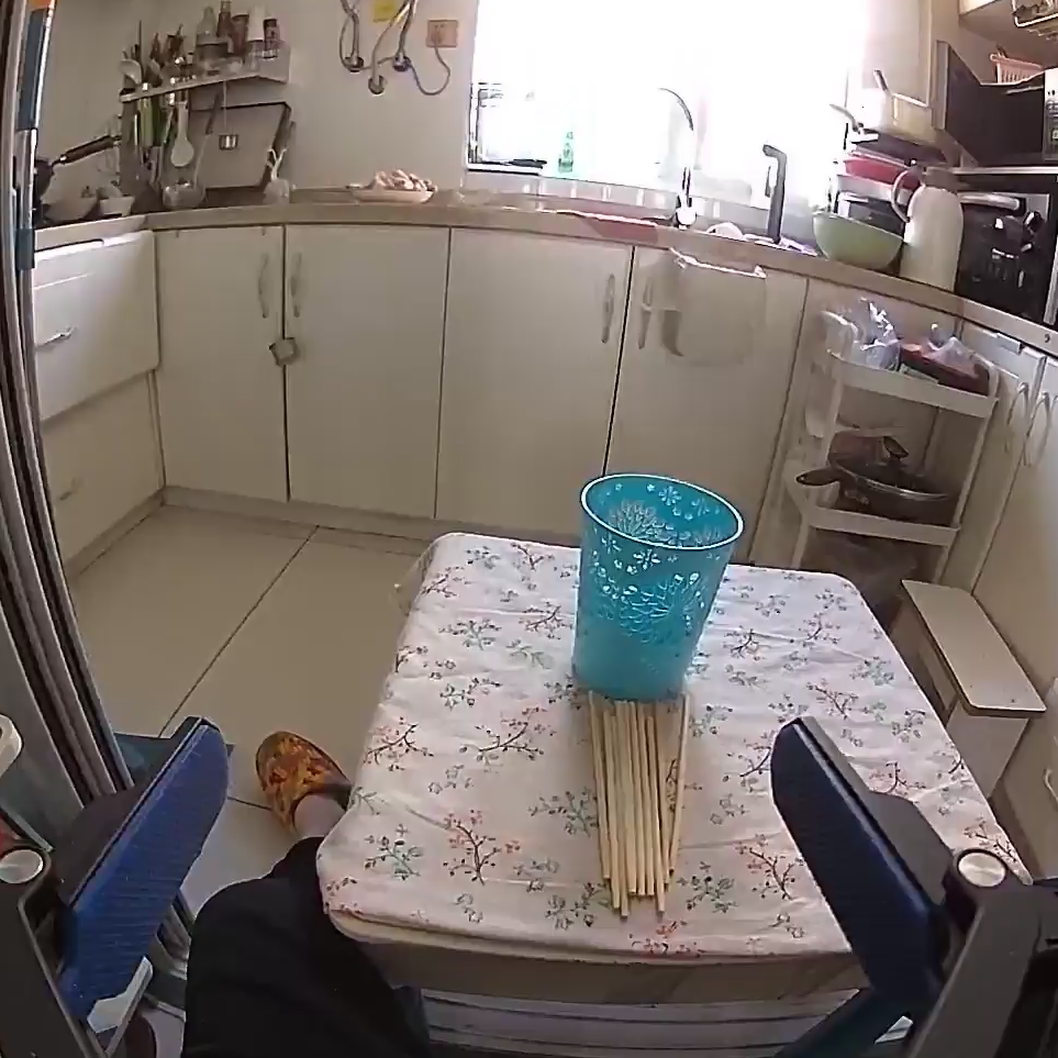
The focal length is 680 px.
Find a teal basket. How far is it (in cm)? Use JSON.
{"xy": [619, 635], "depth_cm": 53.9}
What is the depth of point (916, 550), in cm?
129.4
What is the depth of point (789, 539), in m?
1.34
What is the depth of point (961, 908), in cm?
5.7
